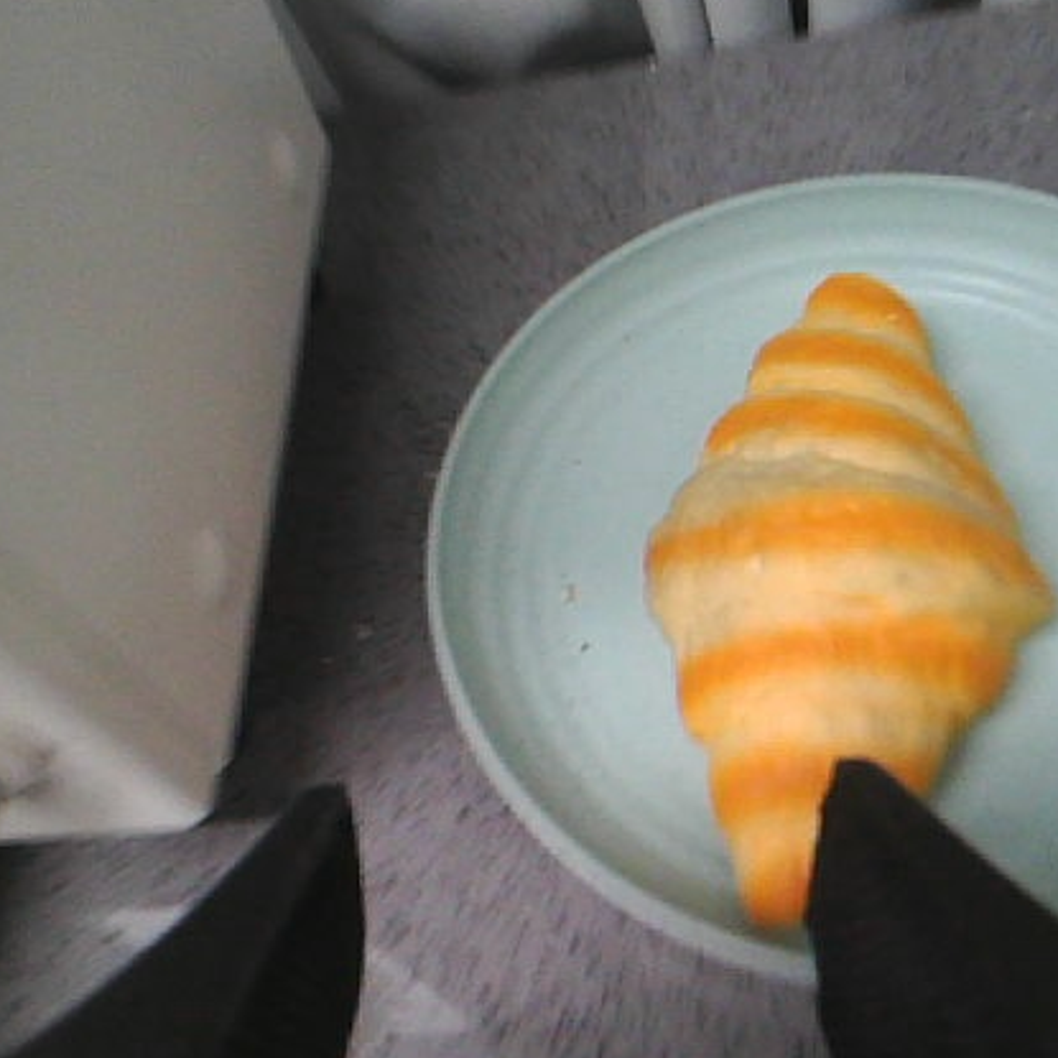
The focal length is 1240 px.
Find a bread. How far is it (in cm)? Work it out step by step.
Location: (850, 579)
Endpoints: (679, 492), (974, 722)
Size in the image = √((974 − 679)² + (722 − 492)²) = 374 px
Physical size ≈ 8.0 cm
Depth = focal length × physical size ÷ size in the image = 1240 × 8.0 ÷ 374 = 26.5 cm
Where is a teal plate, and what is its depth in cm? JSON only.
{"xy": [531, 579], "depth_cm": 30.4}
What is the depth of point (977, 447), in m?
0.30
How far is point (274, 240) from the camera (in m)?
0.31
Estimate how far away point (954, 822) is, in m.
0.26
